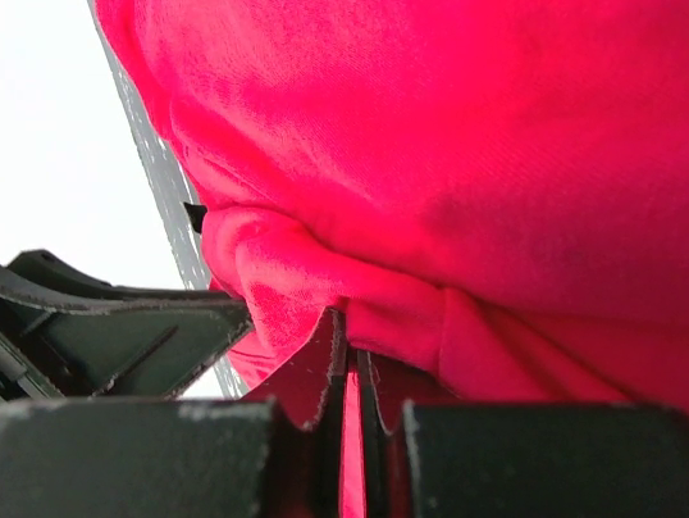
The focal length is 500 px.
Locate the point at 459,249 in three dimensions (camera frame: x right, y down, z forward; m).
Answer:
(0.021, -0.002, 0.092)

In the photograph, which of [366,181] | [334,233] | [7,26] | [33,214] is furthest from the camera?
[33,214]

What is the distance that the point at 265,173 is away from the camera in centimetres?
15.4

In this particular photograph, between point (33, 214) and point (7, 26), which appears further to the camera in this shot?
point (33, 214)

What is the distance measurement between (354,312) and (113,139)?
41.2 centimetres

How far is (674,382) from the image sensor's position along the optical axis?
0.070 metres

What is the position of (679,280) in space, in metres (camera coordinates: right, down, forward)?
(0.042, 0.003, 0.061)

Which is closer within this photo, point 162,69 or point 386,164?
point 386,164

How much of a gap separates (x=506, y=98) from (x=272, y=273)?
87 millimetres

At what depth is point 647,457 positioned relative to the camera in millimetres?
32

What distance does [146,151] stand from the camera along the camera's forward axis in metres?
0.397

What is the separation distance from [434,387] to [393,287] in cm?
2.7

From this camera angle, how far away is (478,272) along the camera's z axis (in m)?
0.089

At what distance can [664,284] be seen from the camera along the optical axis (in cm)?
6.3

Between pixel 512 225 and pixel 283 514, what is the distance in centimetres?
5.4

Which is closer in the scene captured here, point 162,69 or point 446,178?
point 446,178

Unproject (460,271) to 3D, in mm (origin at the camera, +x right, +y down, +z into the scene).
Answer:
(22, 2, 94)

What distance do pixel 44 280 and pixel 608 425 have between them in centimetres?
27.0

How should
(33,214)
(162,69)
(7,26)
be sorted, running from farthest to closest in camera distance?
1. (33,214)
2. (7,26)
3. (162,69)

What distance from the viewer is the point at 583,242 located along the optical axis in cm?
6.9

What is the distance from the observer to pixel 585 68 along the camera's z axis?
0.063m

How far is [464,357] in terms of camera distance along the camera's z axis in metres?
0.091

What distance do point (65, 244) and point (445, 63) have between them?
0.469 m
